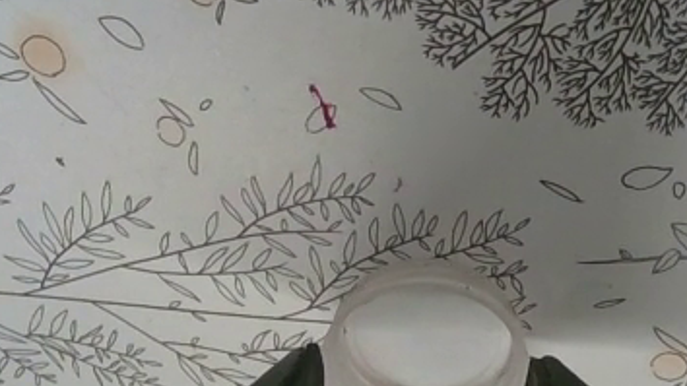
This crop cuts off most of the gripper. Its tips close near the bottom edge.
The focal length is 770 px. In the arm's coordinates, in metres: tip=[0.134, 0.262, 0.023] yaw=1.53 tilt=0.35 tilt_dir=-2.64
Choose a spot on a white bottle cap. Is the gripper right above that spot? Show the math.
White bottle cap: at (422, 350)
Where the gripper would land: (437, 324)
Gap right in the picture: about -0.004 m
Gap up in the picture: about -0.007 m
Picture right, in the arm's axes = (cos(yaw), sin(yaw)) = (cos(1.53), sin(1.53)) = (0.041, 0.999)
Picture up, in the arm's axes = (-sin(yaw), cos(yaw)) = (-0.999, 0.041)
Move = gap right * picture right + gap up * picture up = -0.004 * (0.041, 0.999) + (-0.007) * (-0.999, 0.041) = (0.007, -0.004) m
New position = tip + move = (0.134, 0.262) + (0.007, -0.004) = (0.141, 0.258) m
Length of the move = sqrt(0.007^2 + (-0.004)^2) = 0.008 m
Lined up (within 0.02 m)? 0.008 < 0.02, so yes
